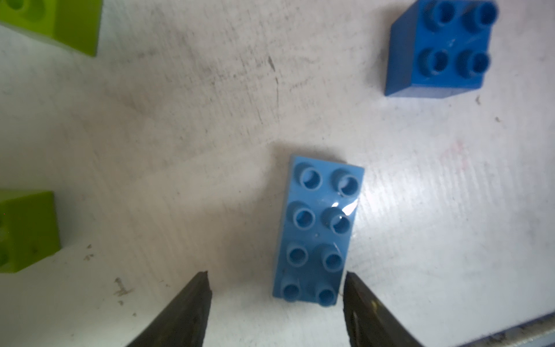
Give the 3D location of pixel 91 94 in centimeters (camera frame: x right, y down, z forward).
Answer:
(-9.1, -3.6, 9.4)

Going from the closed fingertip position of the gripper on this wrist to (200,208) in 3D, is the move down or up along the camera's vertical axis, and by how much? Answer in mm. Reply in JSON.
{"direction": "up", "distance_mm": 33}

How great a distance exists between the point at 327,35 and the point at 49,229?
0.167 metres

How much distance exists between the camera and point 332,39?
0.307ft

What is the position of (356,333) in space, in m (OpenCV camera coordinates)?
(0.035, 0.065, 0.083)

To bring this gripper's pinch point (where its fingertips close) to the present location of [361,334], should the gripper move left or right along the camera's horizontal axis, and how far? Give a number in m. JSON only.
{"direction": "right", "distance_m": 0.036}

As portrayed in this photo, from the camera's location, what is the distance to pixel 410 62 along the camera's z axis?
80mm

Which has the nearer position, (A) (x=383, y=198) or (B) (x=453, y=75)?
(B) (x=453, y=75)

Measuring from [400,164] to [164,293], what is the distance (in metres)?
0.147

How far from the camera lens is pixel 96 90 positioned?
9.4 cm

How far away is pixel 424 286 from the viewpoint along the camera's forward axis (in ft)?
0.373

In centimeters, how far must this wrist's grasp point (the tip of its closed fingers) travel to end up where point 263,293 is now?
2.3

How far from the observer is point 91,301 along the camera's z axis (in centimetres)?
11.0

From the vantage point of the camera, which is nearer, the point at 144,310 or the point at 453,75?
the point at 453,75

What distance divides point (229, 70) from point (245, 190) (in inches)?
2.25

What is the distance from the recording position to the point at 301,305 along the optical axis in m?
0.114

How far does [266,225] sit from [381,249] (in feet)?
0.221

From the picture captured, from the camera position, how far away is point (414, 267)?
0.112 metres

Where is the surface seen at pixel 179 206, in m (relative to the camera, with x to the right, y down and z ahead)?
(-0.052, 0.017, 0.103)

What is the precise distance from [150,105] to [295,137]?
74mm

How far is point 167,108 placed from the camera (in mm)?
96

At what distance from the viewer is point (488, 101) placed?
0.099 meters

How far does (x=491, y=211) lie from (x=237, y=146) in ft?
0.476

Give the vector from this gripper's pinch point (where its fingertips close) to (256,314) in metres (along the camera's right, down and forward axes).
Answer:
(-0.012, 0.028, 0.019)
